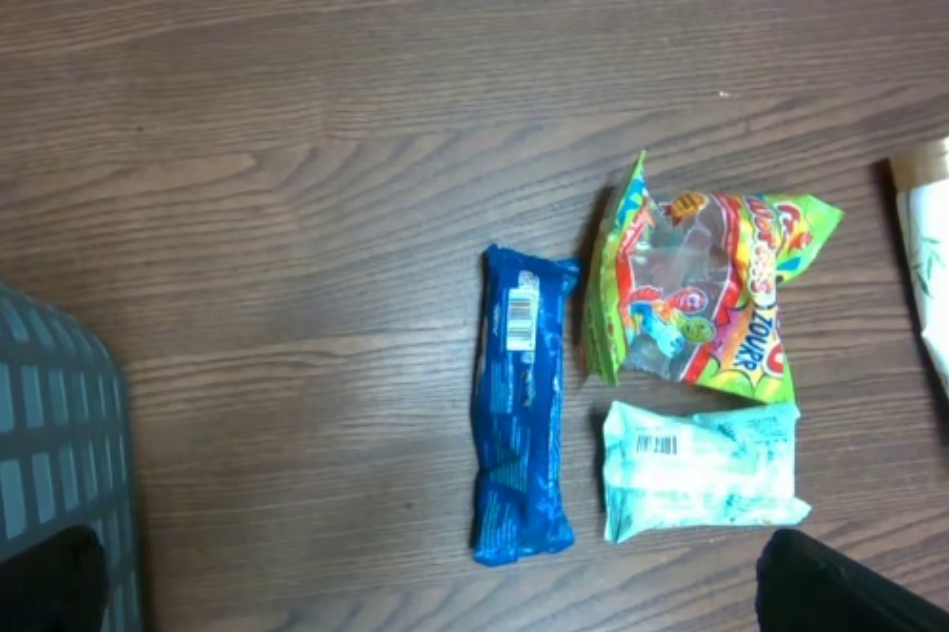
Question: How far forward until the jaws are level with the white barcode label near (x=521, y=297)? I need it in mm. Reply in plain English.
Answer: Close to 267 millimeters.

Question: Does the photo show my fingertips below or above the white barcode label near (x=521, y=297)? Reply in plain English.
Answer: In the photo, the fingertips are below the white barcode label near (x=521, y=297).

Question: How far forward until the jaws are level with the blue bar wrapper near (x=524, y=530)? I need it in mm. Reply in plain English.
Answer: Close to 201 millimeters.

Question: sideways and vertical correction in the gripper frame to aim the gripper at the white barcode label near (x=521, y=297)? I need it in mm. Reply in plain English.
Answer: It's 57 millimeters right and 63 millimeters down in the gripper's frame.

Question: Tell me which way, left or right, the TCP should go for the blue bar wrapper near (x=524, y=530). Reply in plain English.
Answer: Right, that's it.

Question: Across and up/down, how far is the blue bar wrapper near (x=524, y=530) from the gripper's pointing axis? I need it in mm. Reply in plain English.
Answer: The alignment correction needed for the blue bar wrapper near (x=524, y=530) in gripper coordinates is 58 millimeters right and 179 millimeters down.

